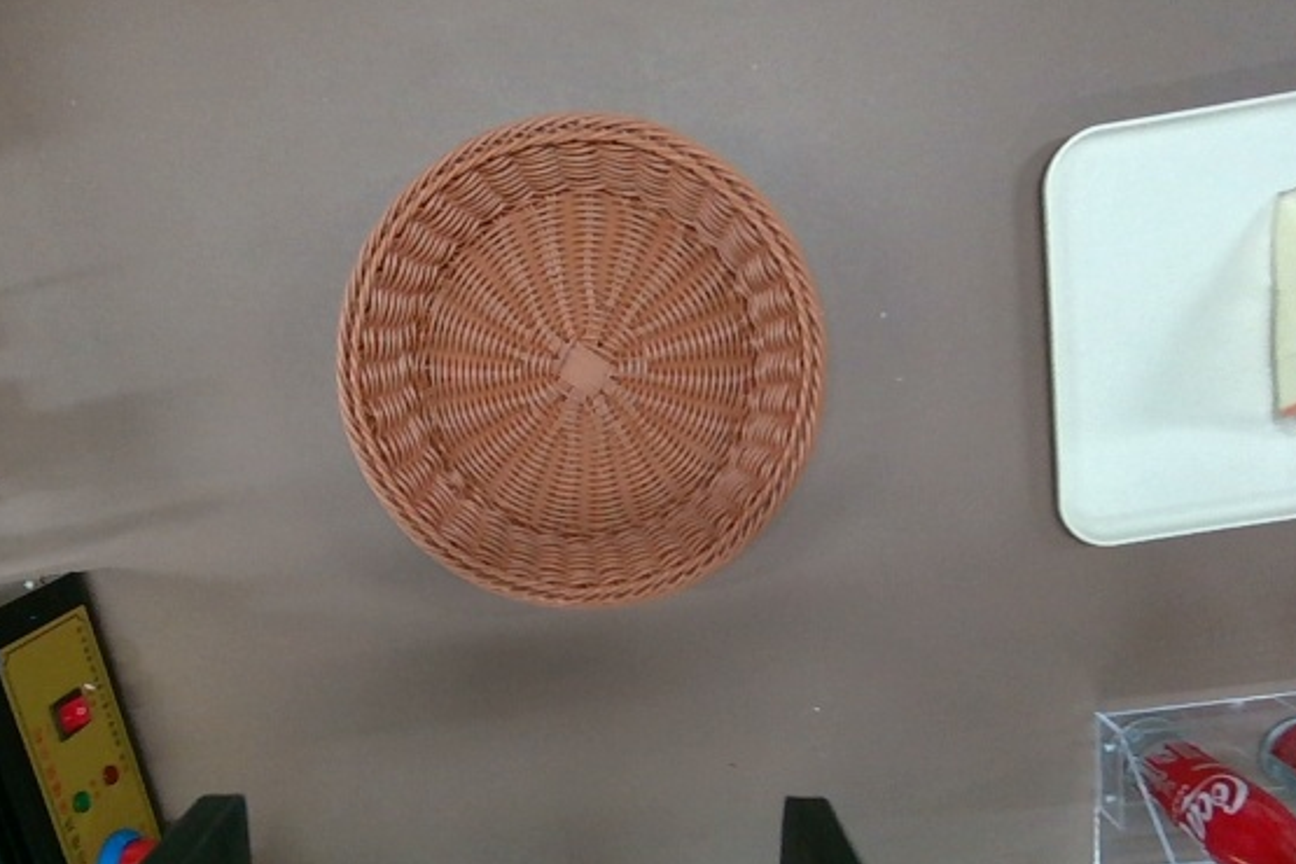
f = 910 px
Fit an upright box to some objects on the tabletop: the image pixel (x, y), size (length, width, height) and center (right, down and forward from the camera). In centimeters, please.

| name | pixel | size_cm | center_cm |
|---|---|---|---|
| round wicker basket | [582, 356] | [28.2, 28.2, 5.4] | [-4.3, -3.9, 57.3] |

